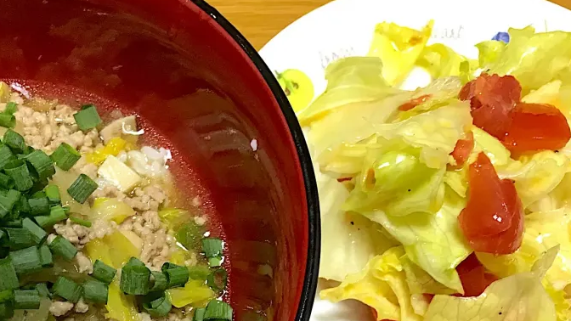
I'm curious how wide the sliced tomato located at (491, 211) is.
Answer:
2.5 cm
How far back from the lens is the sliced tomato located at (491, 211)?
Answer:
34.3 cm
